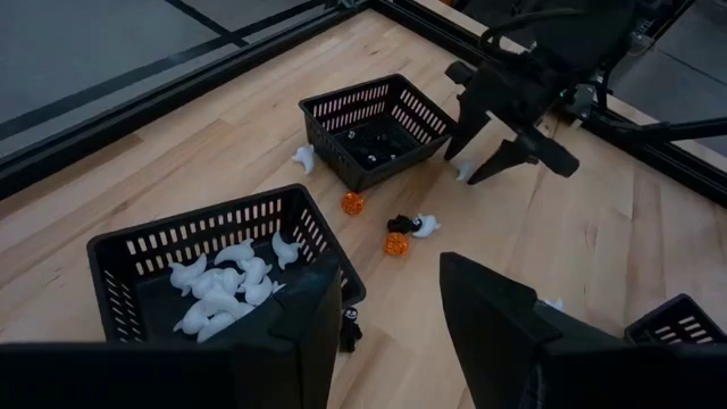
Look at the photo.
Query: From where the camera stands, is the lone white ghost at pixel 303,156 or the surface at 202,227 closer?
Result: surface at 202,227
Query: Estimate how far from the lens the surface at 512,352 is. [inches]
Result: 2.7
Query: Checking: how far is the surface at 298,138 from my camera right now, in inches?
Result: 16.5
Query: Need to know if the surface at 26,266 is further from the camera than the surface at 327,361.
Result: yes
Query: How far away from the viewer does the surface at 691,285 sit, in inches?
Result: 17.6
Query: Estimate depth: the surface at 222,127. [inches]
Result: 15.6
